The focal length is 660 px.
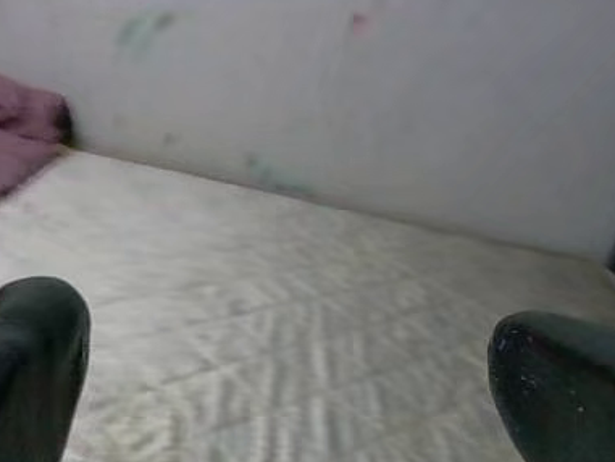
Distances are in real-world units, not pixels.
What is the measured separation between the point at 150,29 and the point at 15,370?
4.530 ft

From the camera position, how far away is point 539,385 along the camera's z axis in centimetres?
9.2

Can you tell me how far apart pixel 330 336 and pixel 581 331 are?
848 mm

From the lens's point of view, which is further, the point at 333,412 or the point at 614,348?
the point at 333,412

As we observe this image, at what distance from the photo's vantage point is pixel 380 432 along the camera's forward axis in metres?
0.749

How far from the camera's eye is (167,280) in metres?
0.959

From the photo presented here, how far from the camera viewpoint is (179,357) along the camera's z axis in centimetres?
78.3

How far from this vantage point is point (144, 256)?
101.4cm

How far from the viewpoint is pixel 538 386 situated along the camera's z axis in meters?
0.092

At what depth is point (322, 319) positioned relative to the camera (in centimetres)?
96.7

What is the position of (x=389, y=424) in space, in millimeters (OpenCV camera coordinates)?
(97, 229, 770)

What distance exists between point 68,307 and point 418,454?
701 mm

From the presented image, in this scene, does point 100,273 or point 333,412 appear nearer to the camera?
point 333,412

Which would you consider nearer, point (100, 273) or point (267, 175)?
point (100, 273)

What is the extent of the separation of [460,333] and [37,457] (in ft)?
3.310

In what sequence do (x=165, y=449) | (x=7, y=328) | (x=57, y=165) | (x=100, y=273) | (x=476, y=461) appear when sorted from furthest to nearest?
(x=57, y=165)
(x=100, y=273)
(x=476, y=461)
(x=165, y=449)
(x=7, y=328)

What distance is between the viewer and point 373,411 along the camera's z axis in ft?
2.581

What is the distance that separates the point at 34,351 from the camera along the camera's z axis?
75 millimetres

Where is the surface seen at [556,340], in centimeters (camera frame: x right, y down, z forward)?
(3.3, 1.5, 8.9)

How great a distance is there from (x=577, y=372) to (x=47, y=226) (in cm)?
104.1

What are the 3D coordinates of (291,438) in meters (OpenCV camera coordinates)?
(-0.018, 0.226, 0.697)

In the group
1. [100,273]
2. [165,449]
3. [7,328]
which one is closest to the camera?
[7,328]

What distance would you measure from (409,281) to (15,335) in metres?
1.128
